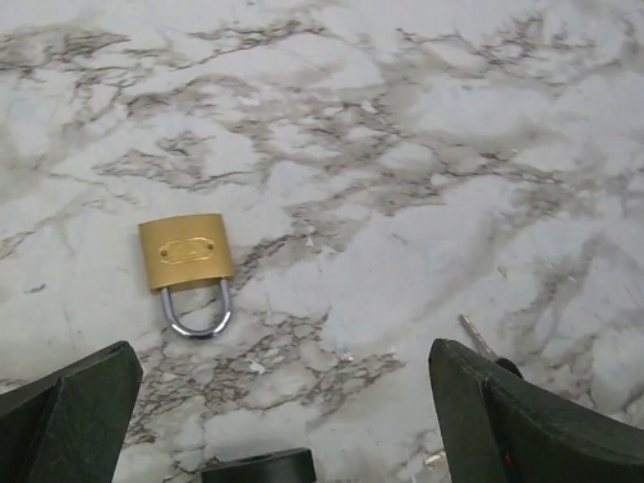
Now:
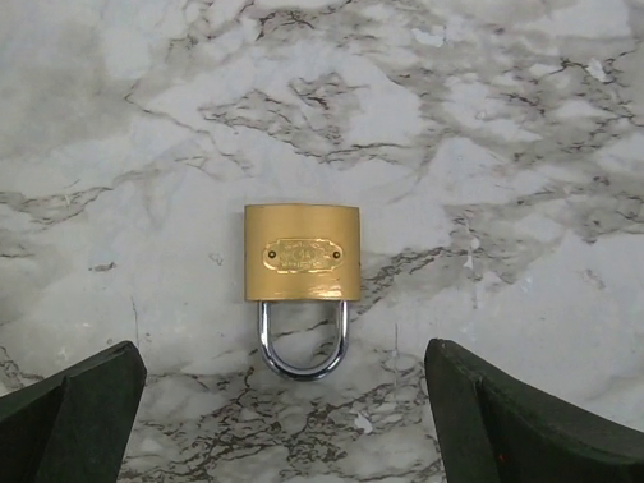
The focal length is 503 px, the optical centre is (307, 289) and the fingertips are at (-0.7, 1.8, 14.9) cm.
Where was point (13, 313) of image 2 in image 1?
out of view
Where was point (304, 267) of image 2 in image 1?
[189, 258]
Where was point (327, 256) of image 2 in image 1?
[204, 248]
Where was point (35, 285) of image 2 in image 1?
out of view
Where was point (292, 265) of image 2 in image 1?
[180, 258]
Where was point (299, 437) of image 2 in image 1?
[211, 386]
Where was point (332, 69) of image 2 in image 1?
[186, 129]
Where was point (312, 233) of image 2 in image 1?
[190, 234]
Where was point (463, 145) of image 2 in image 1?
[288, 165]
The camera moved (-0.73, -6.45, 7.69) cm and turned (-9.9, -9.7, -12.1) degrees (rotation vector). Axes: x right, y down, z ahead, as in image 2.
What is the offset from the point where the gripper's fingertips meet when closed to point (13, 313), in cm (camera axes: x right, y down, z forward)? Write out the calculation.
Same point in image 1: out of view, so can't triangulate
Depth by eye ~ 20.1 cm
Right of the camera ~ -11.9 cm
Down from the camera ~ 1.0 cm
Offset = (right, down, depth) - fingertips = (-11.9, 1.0, 20.1) - (-0.7, 1.8, 14.9) = (-11.2, -0.8, 5.2) cm
Between the fingers? no
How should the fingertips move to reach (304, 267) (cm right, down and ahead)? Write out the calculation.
Same point in image 1: (189, 258)
Lens distortion: small
Corrected for the turn = (189, 258) rotated by (9.9, 9.7, 12.1) degrees = (292, 156)
Disparity in y = 156 - 267 = -111 px
Pixels from centre = 156 - 289 = -133 px
Depth = (focal length * move down - pixels from centre * move ahead) / disparity = (503 * (-6.45) - (-133) * 7.69) / (-111) = (-3244.35 - (-1022.77)) / (-111) = -2221.58 / (-111) = 20.0 cm
Right of the camera = (x - centre x) * depth / focal length = (304 - 307) * 20.0 / 503 = -0.1 cm
Down from the camera = (y - centre y) * depth / focal length = (267 - 289) * 20.0 / 503 = -0.9 cm
Offset = (right, down, depth) - fingertips = (-0.1, -0.9, 20.0) - (-0.7, 1.8, 14.9) = (0.6, -2.7, 5.1) cm
Between the fingers? no
